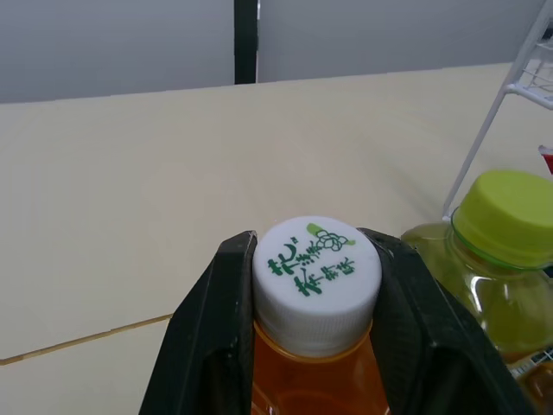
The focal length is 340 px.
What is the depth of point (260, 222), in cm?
30.5
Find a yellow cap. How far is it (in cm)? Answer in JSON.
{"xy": [504, 216], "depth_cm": 9.0}
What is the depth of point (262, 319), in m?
0.078
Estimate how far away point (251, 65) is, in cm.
68.9
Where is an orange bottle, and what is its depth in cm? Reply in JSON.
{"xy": [317, 272], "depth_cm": 7.8}
